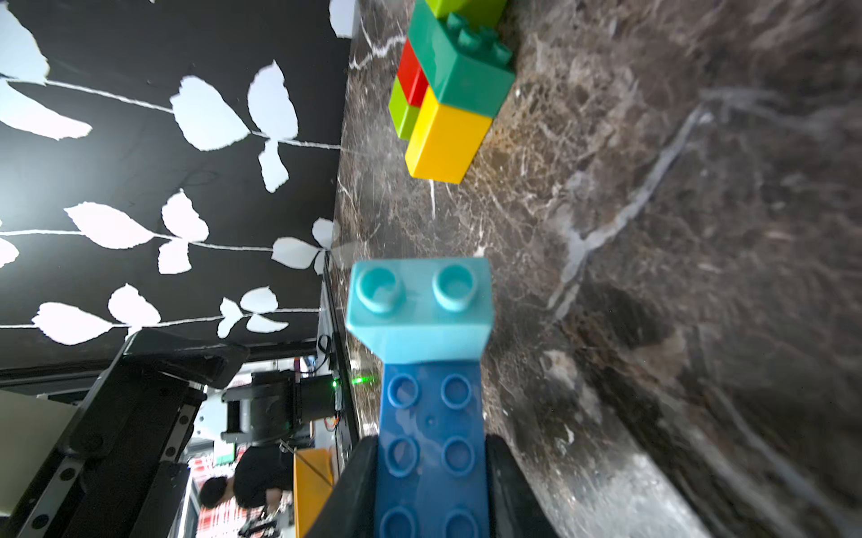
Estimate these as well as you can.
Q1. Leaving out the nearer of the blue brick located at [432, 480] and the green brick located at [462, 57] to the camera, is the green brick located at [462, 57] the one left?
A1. Yes

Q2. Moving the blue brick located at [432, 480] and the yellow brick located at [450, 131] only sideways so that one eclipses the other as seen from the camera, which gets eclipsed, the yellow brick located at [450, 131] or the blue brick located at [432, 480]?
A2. The yellow brick

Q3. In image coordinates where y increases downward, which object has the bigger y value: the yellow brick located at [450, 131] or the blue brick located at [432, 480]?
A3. The blue brick

